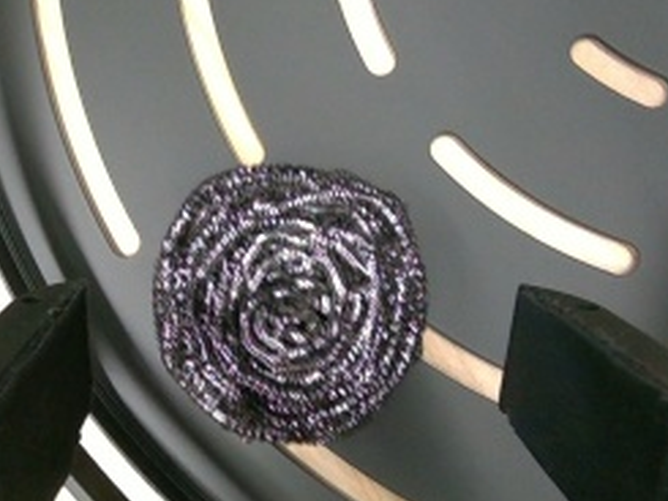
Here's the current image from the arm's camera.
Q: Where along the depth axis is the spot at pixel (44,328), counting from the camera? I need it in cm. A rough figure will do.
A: ~8 cm.
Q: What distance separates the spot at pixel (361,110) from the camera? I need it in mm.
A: ~157 mm.
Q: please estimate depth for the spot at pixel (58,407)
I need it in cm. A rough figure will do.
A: ~8 cm.
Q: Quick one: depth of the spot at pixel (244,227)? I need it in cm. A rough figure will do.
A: ~12 cm.
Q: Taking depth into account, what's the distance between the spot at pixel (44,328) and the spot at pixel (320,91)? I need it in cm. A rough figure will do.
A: ~10 cm.
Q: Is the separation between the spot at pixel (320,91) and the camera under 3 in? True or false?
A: False.
